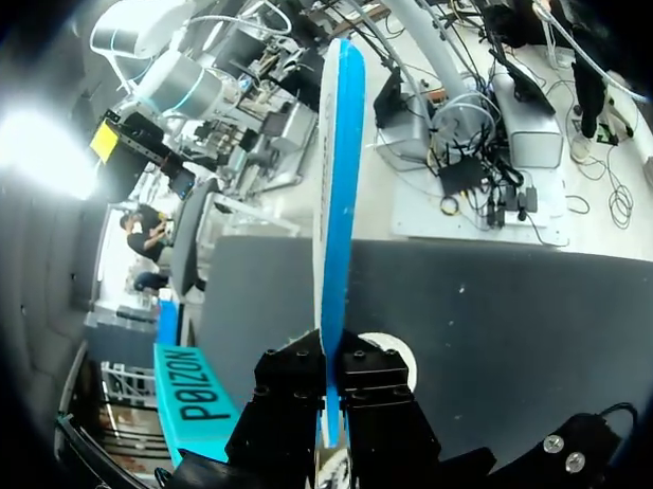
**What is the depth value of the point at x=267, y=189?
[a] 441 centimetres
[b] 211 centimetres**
b

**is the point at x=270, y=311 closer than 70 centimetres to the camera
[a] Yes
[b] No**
a

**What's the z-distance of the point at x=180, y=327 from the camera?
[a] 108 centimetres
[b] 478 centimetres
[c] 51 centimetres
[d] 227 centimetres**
a

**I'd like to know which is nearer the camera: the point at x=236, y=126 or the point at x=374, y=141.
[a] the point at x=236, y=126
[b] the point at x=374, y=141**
b

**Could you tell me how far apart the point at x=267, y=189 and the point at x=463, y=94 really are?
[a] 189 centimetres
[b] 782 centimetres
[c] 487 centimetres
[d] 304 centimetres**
a

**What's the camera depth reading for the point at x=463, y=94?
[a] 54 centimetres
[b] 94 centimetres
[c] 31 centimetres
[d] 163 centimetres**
a

